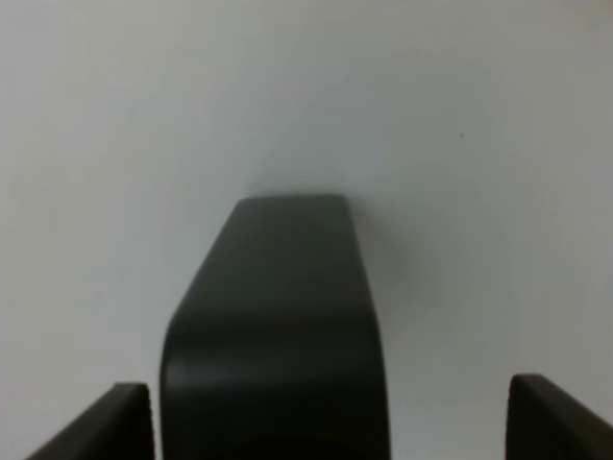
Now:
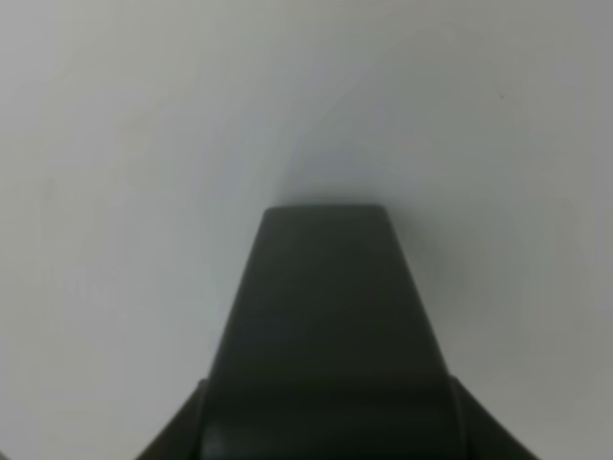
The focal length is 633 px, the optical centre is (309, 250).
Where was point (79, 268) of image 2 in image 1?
[78, 288]
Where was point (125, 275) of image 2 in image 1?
[121, 295]
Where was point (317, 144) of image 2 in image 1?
[299, 174]
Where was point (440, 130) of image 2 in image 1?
[408, 163]
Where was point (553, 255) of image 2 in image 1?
[513, 277]
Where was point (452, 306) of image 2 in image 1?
[424, 324]
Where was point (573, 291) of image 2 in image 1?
[533, 311]
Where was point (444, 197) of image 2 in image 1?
[414, 223]
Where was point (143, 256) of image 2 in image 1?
[138, 276]
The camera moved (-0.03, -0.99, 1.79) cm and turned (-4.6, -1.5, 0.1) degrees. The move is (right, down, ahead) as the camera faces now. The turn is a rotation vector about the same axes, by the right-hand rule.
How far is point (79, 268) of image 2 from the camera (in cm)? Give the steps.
In image 1: (78, 288)
Lens distortion: small
With the camera's turn undone = (78, 288) rotated by (4.6, 1.5, -0.1) degrees = (97, 237)
Disparity in y = 237 - 268 = -31 px
Pixels from centre = 237 - 250 = -13 px
Depth = (focal length × move down - pixels from centre × move ahead) / disparity = (633 × (-0.99) - (-13) × 1.79) / (-31) = (-626.67 - (-23.27)) / (-31) = -603.4 / (-31) = 19.5 cm
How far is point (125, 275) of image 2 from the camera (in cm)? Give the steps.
In image 1: (121, 295)
Lens distortion: small
With the camera's turn undone = (121, 295) rotated by (4.6, 1.5, -0.1) degrees = (139, 244)
Disparity in y = 244 - 275 = -31 px
Pixels from centre = 244 - 250 = -6 px
Depth = (focal length × move down - pixels from centre × move ahead) / disparity = (633 × (-0.99) - (-6) × 1.79) / (-31) = (-626.67 - (-10.74)) / (-31) = -615.93 / (-31) = 19.9 cm
